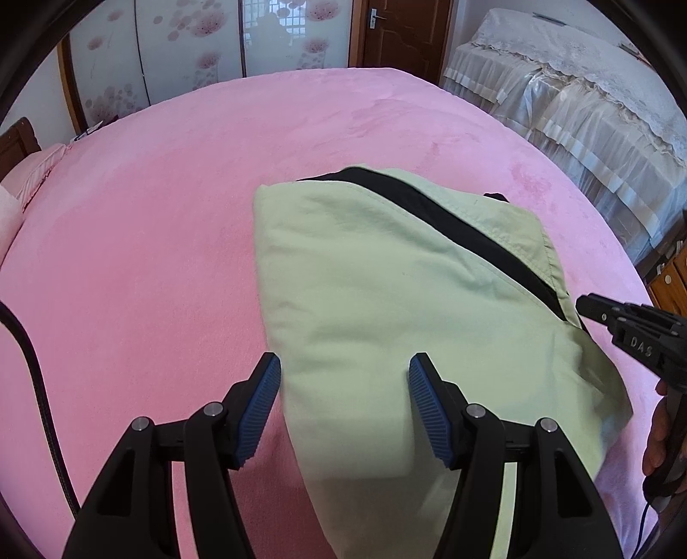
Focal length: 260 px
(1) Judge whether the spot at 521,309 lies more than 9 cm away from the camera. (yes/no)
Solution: yes
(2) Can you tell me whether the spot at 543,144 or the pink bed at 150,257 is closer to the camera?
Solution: pink bed at 150,257
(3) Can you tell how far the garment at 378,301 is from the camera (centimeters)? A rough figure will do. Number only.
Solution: 15
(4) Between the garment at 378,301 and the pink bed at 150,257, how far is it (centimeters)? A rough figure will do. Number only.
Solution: 25
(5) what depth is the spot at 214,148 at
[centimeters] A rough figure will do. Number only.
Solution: 39
